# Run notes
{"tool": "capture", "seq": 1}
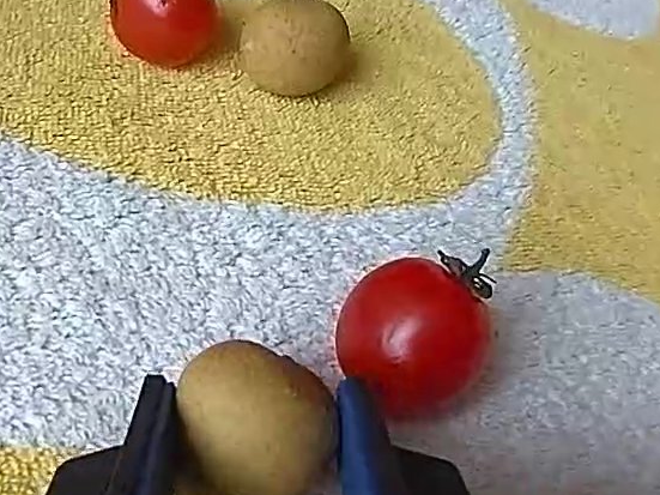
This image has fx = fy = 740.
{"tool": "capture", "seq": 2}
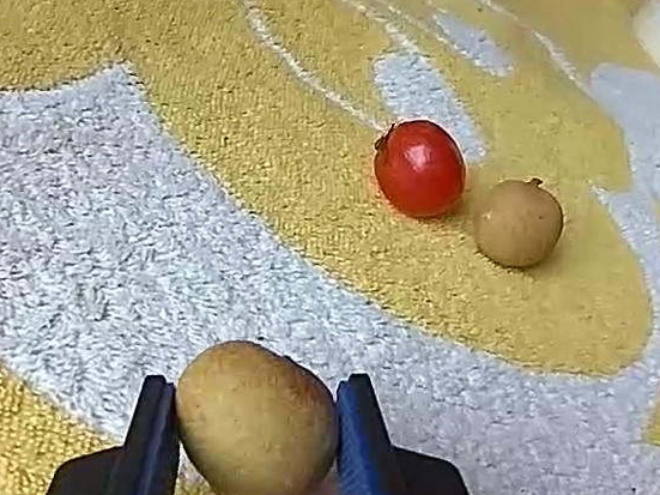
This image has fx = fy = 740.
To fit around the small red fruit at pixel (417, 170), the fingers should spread 1.1 inches.
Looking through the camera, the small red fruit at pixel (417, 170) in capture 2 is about 8.3 inches away.
